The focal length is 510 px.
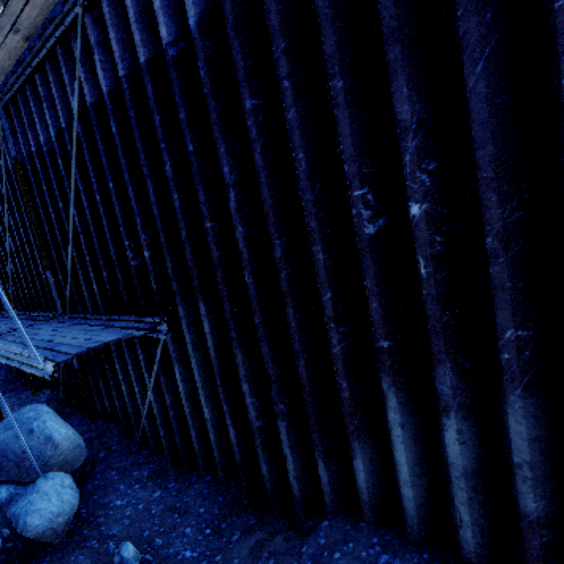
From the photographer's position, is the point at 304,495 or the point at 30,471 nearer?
the point at 304,495

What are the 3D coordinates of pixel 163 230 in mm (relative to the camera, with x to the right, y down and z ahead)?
(-1434, -603, 6087)

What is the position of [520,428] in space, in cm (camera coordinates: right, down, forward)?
(157, 98, 339)

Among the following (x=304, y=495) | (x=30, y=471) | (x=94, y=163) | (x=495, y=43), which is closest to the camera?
(x=495, y=43)

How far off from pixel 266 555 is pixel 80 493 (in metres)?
3.98

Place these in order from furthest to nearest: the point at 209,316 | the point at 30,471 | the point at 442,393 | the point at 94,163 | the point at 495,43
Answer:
1. the point at 30,471
2. the point at 94,163
3. the point at 209,316
4. the point at 442,393
5. the point at 495,43

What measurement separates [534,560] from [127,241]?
18.6 ft

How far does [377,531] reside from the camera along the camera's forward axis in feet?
14.7

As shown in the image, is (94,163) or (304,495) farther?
(94,163)

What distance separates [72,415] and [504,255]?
9738 millimetres

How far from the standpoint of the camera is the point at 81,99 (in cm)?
692

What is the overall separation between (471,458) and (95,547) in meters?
4.94

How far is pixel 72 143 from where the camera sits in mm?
7362

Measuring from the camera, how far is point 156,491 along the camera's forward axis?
280 inches

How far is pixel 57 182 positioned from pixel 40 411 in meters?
3.83

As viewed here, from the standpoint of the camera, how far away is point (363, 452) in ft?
14.9

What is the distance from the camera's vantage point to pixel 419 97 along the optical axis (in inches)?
135

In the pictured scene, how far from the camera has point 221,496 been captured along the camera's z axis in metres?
6.33

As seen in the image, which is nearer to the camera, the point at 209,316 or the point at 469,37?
the point at 469,37

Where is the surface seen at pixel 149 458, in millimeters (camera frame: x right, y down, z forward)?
(-2158, 2880, 7941)

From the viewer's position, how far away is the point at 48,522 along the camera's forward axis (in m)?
6.24

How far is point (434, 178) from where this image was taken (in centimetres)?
349

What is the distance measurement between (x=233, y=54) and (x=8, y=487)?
6.70 m
